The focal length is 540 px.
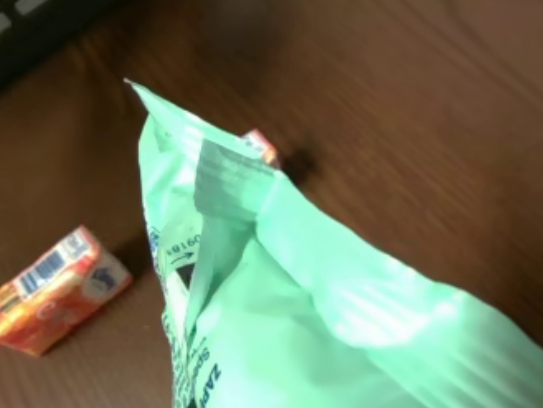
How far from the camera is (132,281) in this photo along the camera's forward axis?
0.337 m

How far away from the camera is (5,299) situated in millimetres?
285

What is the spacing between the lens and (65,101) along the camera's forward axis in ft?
1.366

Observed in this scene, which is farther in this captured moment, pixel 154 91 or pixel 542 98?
pixel 154 91

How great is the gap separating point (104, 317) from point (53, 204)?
97 mm

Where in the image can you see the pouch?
[307,313]

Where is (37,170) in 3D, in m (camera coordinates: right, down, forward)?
(-0.171, -0.024, 0.388)

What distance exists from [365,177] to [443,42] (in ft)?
0.416

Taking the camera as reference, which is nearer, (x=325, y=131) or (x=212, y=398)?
(x=212, y=398)

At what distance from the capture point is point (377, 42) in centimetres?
40.0

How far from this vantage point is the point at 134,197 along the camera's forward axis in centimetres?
36.7

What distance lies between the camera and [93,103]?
0.411 metres

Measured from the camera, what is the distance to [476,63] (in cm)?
37.8

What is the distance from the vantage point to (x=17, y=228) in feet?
1.206

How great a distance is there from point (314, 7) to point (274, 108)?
0.333 ft

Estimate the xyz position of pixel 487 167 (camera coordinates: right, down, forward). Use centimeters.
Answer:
(13.7, -2.3, 33.9)

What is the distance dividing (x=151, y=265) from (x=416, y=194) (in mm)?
174

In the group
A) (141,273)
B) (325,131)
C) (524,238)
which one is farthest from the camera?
(325,131)
